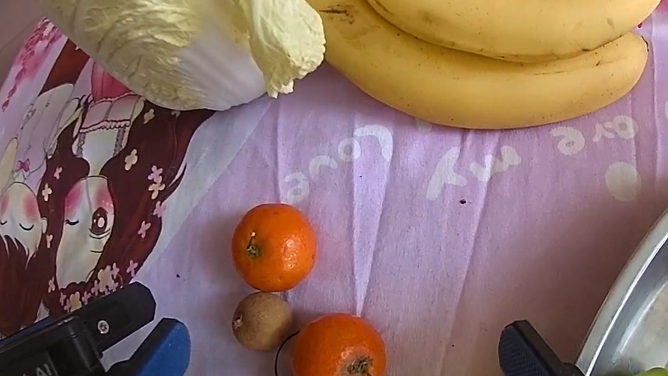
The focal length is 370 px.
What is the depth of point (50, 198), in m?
0.24
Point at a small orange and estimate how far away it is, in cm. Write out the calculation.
Location: (275, 243)
Endpoints: (273, 204), (273, 291)
Size in pixels = 291 - 204 = 87 px
Physical size ≈ 3.6 cm
Distance from the camera = focal length * physical size / size in pixels = 370 * 3.6 / 87 = 15.3 cm
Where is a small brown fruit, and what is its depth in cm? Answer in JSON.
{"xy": [261, 319], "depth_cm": 14.7}
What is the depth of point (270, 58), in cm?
10.7
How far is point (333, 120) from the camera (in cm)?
17.6
